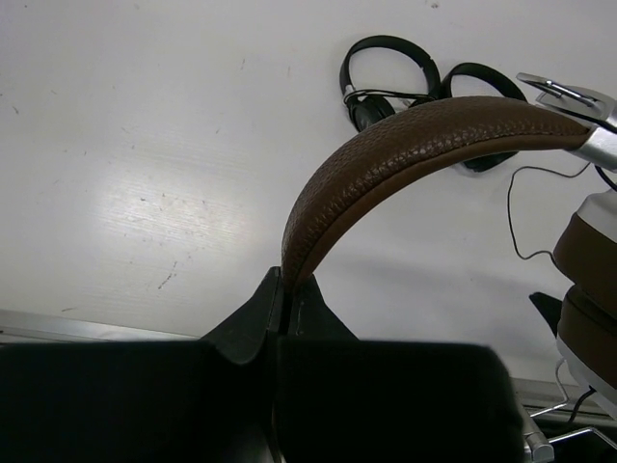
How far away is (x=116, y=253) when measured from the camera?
0.47 m

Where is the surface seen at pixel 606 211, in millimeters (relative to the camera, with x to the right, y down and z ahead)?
(117, -9, 147)

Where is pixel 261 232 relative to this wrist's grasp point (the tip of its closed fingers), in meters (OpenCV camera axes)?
(-0.057, -0.019, 0.361)

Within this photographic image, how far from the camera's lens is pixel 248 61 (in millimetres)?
521

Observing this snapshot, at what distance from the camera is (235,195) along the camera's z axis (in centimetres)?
50.6

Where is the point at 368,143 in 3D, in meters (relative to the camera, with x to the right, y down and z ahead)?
(0.017, -0.025, 0.104)

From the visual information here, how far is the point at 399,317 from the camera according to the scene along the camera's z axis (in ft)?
1.78

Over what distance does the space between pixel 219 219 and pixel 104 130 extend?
182 mm

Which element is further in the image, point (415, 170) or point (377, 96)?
point (377, 96)

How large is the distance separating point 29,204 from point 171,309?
21.1cm

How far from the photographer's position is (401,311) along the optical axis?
54.4 cm

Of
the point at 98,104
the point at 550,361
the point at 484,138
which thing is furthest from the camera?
the point at 550,361

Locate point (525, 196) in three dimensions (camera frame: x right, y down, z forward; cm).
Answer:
(34.6, -6.2, 59.9)

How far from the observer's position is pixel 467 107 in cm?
9.8

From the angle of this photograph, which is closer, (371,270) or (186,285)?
(186,285)

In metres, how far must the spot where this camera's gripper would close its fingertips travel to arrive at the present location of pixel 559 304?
0.29

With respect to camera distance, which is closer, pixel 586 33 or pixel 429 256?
pixel 429 256

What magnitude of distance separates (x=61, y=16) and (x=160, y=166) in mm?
224

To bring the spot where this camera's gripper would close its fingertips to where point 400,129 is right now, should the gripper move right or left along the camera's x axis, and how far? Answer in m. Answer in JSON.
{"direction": "right", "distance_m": 0.031}

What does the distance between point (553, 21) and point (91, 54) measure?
28.36 inches

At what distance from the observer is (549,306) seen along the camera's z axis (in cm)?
32.9

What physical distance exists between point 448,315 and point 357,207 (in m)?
0.51

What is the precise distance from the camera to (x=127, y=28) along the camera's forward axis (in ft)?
1.61

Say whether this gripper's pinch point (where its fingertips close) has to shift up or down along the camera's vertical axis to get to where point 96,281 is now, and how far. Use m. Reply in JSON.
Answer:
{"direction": "down", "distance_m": 0.040}

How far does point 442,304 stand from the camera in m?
0.56

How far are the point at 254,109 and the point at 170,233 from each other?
202mm

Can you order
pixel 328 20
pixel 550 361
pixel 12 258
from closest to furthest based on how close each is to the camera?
1. pixel 12 258
2. pixel 328 20
3. pixel 550 361
